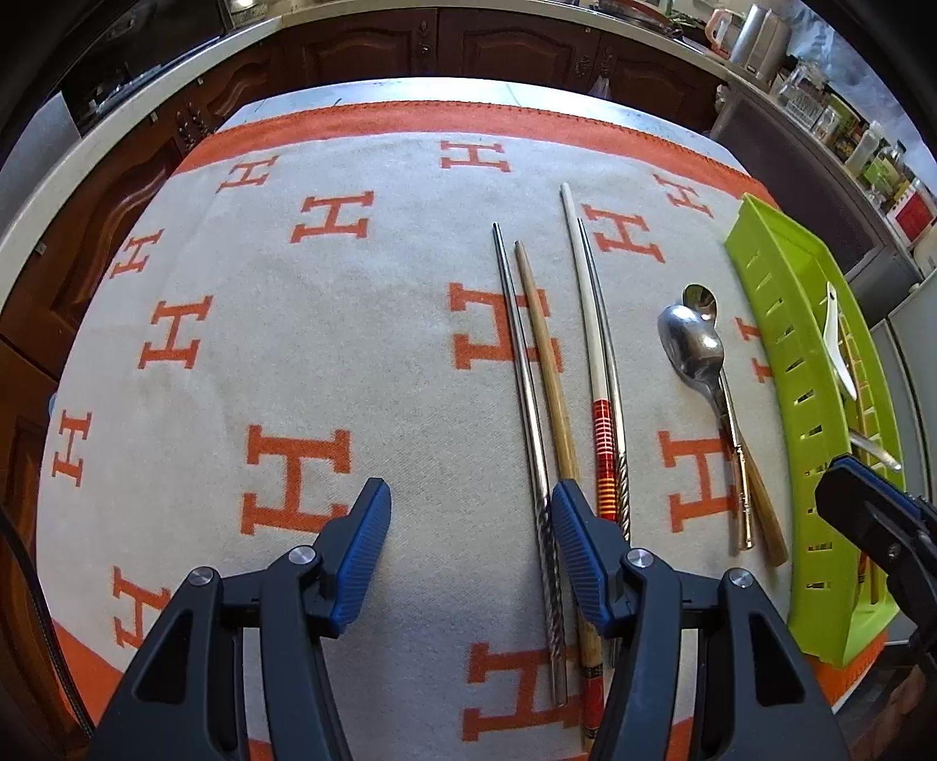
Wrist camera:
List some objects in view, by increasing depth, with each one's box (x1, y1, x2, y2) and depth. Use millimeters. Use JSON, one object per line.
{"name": "wooden chopstick", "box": [515, 241, 604, 751], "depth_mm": 104}
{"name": "metal chopstick", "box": [493, 222, 567, 705], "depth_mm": 117}
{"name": "metal chopstick", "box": [578, 218, 631, 542], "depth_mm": 128}
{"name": "wooden chopstick", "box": [560, 183, 618, 522], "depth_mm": 135}
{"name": "metal spoon", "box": [658, 304, 754, 550], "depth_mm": 150}
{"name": "orange white tablecloth", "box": [37, 102, 791, 761], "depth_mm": 155}

